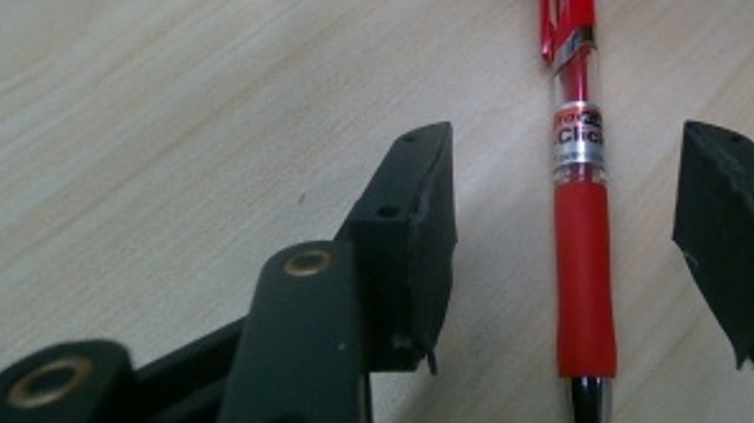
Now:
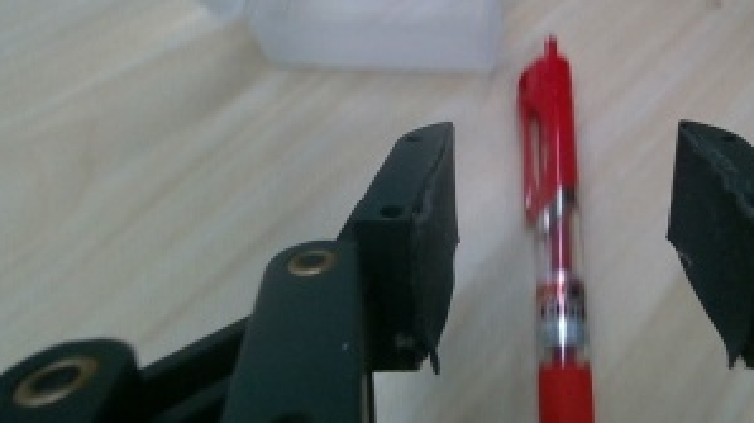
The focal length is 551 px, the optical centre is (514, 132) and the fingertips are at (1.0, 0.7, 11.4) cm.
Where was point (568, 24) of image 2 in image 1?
out of view
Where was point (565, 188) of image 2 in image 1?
[583, 28]
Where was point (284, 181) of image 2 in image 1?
[294, 18]
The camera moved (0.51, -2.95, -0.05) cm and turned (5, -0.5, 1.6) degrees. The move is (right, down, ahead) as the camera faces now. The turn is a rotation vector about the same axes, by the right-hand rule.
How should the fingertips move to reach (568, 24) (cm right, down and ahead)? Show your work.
Match in image 1: out of view, so can't triangulate
Estimated depth ≈ 18.8 cm
Right of the camera = (x − centre x) × depth / focal length = (568 − 514) × 18.8 / 551 = 1.8 cm
Down from the camera = (y − centre y) × depth / focal length = (24 − 132) × 18.8 / 551 = -3.7 cm
Offset = (right, down, depth) − fingertips = (1.8, -3.7, 18.8) − (1.0, 0.7, 11.4) = (0.8, -4.4, 7.4) cm
Between the fingers? no
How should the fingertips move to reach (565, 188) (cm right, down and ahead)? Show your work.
Match in image 1: (583, 28)
Lens distortion: small
Corrected for the turn = (583, 28) rotated by (-5, 0.5, -1.6) degrees = (585, 75)
Parallax in y = 75 − 188 = -113 px
Pixels from centre = 75 − 132 = -57 px
Depth = (focal length × move down − pixels from centre × move ahead) / parallax = (551 × (-2.95) − (-57) × (-0.05)) / (-113) = (-1625.45 − 2.85) / (-113) = -1628.3 / (-113) = 14.4 cm
Right of the camera = (x − centre x) × depth / focal length = (565 − 514) × 14.4 / 551 = 1.3 cm
Down from the camera = (y − centre y) × depth / focal length = (188 − 132) × 14.4 / 551 = 1.5 cm
Offset = (right, down, depth) − fingertips = (1.3, 1.5, 14.4) − (1.0, 0.7, 11.4) = (0.3, 0.8, 3.0) cm
Between the fingers? no
